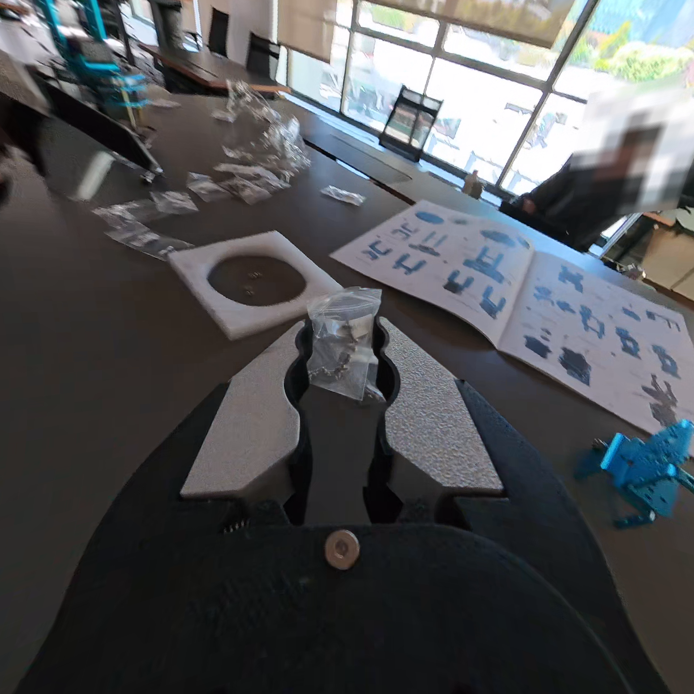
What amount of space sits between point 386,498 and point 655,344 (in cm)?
39.9

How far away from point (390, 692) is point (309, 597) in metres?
0.01

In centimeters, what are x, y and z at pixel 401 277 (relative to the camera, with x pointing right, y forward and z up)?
(6.1, 33.1, 7.9)

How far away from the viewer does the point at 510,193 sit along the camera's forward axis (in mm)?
3062

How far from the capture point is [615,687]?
0.122ft

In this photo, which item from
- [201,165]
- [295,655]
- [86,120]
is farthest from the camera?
[201,165]

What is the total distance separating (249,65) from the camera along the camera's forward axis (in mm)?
2812

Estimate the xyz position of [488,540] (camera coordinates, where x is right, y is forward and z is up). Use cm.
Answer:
(2.7, 5.5, -3.6)

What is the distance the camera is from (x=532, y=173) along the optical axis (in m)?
2.88

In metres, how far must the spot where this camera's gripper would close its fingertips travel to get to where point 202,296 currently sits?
0.15

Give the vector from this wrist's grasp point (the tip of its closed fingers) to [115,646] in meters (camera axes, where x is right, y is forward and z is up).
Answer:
(-0.030, -0.113, -0.055)

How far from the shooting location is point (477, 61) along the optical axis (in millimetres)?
2799

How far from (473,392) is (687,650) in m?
0.21

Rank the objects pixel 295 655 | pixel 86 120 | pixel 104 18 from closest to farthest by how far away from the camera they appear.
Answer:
1. pixel 295 655
2. pixel 86 120
3. pixel 104 18

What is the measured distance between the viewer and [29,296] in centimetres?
21.9

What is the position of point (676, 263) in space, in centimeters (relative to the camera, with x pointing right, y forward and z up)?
(228.1, 201.4, 57.9)

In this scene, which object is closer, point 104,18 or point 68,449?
point 68,449

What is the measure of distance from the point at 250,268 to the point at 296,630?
29.4cm

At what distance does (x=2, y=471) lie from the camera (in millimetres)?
146

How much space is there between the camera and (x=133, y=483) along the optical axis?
6.5cm

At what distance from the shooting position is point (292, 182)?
458mm

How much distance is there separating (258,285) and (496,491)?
0.26m

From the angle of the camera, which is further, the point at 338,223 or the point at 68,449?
the point at 338,223

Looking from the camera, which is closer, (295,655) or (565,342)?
(295,655)

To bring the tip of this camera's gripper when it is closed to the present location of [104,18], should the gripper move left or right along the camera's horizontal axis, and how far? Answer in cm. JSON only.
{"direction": "left", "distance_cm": 325.3}

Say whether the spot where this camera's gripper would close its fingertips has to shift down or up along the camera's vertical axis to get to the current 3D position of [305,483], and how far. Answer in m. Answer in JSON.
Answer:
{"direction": "down", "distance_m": 0.093}

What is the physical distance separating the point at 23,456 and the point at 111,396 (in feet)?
0.15
